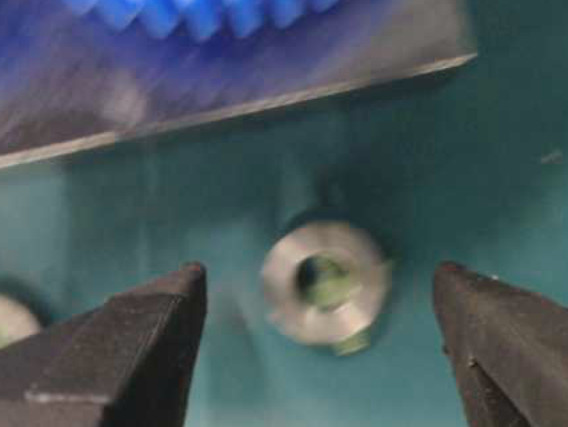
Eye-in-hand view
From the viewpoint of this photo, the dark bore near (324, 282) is 171 mm away.
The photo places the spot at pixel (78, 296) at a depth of 171 mm.
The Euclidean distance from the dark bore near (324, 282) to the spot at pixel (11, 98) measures 67 mm.
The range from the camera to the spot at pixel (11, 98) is 151 mm.
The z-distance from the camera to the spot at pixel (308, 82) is 154 mm.
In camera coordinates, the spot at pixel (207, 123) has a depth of 171 mm.
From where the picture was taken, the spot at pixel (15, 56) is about 151 mm away.
